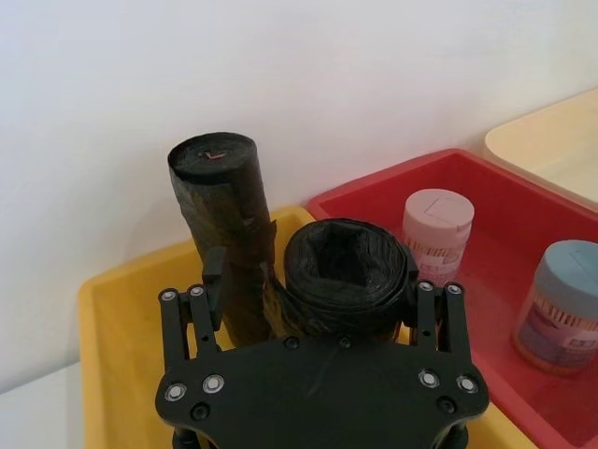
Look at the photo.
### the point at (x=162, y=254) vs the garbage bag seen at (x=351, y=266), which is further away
the point at (x=162, y=254)

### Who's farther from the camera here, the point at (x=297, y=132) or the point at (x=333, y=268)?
the point at (x=297, y=132)

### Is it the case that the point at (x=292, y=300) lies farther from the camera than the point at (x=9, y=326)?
no

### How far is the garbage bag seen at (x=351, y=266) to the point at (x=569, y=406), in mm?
188 millimeters

